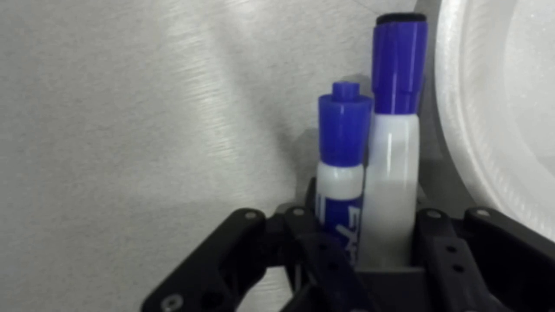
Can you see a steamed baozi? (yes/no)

no

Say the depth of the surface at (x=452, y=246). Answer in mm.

Looks like 98 millimeters.

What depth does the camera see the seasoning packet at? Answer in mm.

I can't spot any seasoning packet.

